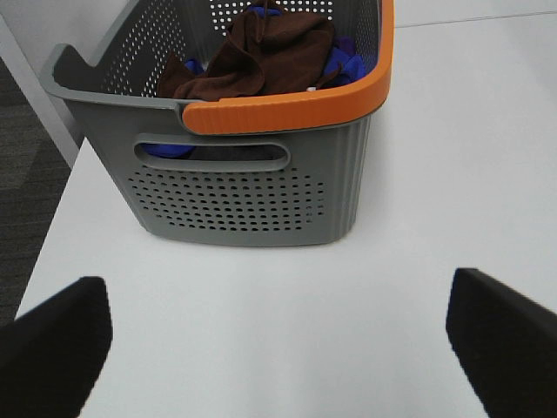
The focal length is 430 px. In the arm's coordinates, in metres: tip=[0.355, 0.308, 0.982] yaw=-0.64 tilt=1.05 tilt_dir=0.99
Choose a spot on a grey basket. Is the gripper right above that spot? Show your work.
Grey basket: pixel (297, 198)
Spot straight below the gripper: below the picture
Error right in the picture ≈ 0.005 m
Error up in the picture ≈ 0.174 m
Picture right, in the arm's axes = (cos(yaw), sin(yaw)) = (cos(-0.64), sin(-0.64)) = (0.802, -0.597)
Picture up, in the arm's axes = (-sin(yaw), cos(yaw)) = (0.597, 0.802)
Move = error right · picture right + error up · picture up = 0.005 · (0.802, -0.597) + 0.174 · (0.597, 0.802) = (0.108, 0.137) m
New position = tip + move = (0.355, 0.308) + (0.108, 0.137) = (0.463, 0.445) m
Length of the move = √(0.108² + 0.137²) = 0.174 m
Lined up (within 0.02 m)? 0.174 ≥ 0.02, so no
